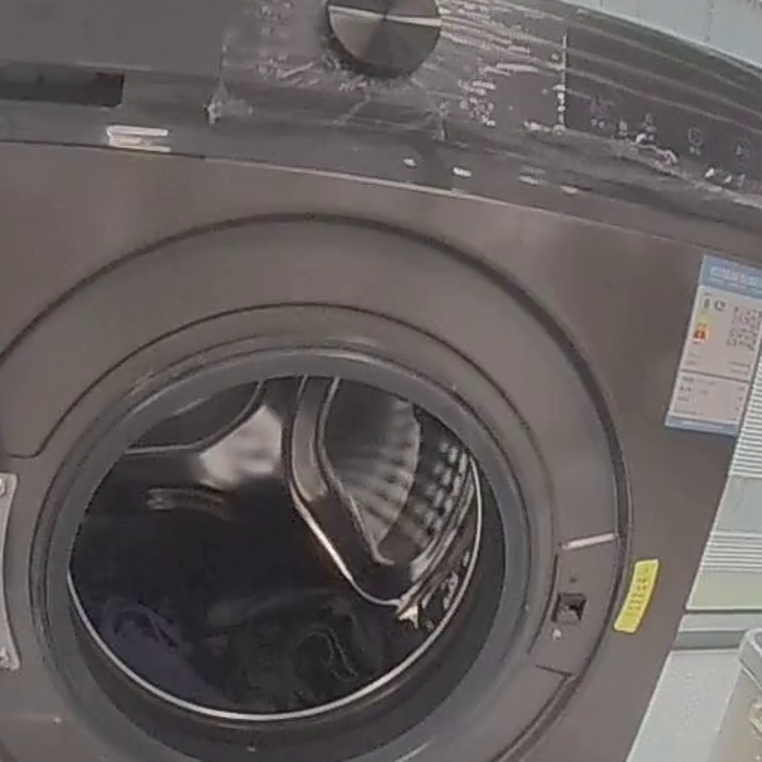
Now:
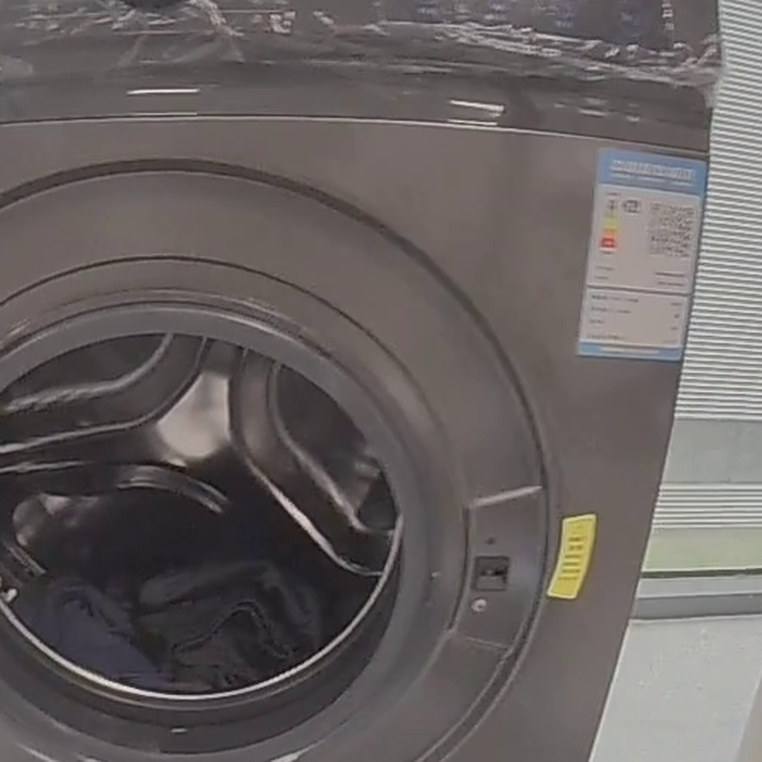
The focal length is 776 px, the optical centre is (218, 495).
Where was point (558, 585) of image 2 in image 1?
[622, 620]
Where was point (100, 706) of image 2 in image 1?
[175, 725]
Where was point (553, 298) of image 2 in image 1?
[653, 376]
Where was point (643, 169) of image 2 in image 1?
[732, 276]
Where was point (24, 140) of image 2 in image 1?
[229, 178]
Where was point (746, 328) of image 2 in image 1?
hidden
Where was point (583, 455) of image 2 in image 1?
[655, 510]
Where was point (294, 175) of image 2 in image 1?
[468, 247]
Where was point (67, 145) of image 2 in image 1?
[271, 189]
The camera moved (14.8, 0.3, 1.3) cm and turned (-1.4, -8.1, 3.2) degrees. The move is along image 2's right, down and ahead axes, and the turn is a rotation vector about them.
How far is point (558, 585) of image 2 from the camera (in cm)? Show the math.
Match in image 1: (622, 620)
Lens distortion: too large to triangulate
Depth by eye: about 44.3 cm
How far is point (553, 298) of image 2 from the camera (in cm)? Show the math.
Match in image 1: (653, 376)
Lens distortion: too large to triangulate
Depth by eye: about 38.2 cm
